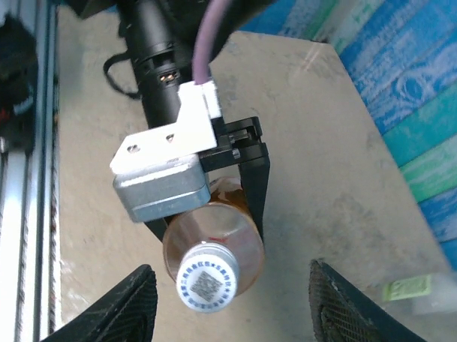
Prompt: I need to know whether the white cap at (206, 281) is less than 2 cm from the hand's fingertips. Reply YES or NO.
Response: NO

